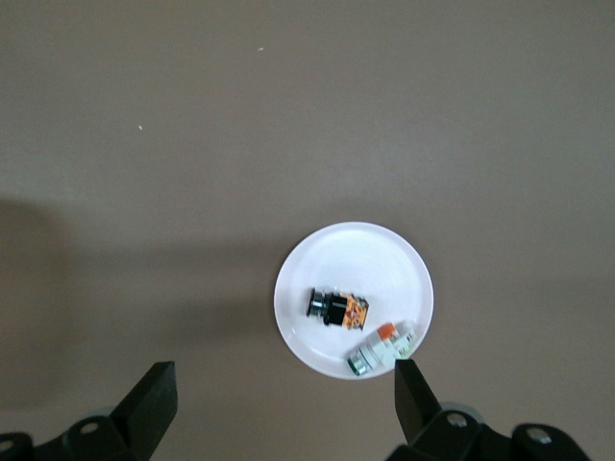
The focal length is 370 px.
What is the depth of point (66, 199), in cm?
44.1
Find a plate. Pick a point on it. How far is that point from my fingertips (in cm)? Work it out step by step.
Where the fingertips would meet: pixel (285, 367), depth: about 16.4 cm
Plate: pixel (359, 258), depth: about 44.0 cm
Ahead = object depth - fingertip depth = 44.0 - 16.4 = 27.6 cm
Right of the fingertips: about 7.0 cm
Down from the fingertips: about -2.8 cm
Distance = sqrt(ahead^2 + right^2 + down^2) = sqrt(27.6^2 + 7.0^2 + (-2.8)^2) = 28.6 cm
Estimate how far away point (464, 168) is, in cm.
43.6
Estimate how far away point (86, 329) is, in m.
0.452
